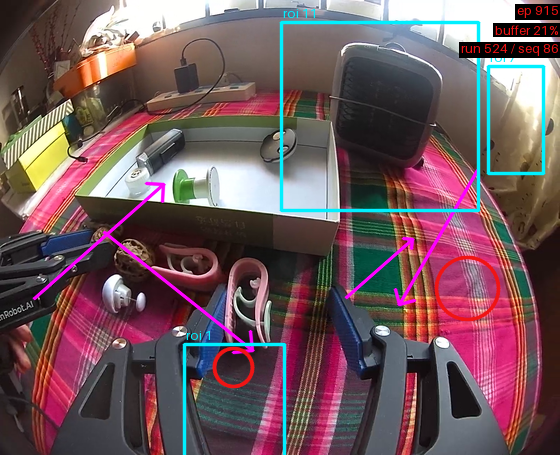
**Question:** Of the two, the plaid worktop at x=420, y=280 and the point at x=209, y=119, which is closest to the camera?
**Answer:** The plaid worktop at x=420, y=280

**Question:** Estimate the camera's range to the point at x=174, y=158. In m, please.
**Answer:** ~0.220 m

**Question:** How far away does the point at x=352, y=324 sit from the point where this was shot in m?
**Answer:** ~0.078 m

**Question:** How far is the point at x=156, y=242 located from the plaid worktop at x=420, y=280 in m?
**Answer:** ~0.200 m

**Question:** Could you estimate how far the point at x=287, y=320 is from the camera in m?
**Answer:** ~0.116 m

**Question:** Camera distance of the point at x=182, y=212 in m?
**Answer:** ~0.129 m

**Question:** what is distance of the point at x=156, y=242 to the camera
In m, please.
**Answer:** ~0.148 m

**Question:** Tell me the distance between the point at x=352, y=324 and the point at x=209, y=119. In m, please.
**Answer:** ~0.246 m

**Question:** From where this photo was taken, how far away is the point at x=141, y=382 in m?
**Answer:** ~0.056 m

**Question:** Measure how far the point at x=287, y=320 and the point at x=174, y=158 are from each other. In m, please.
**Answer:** ~0.215 m

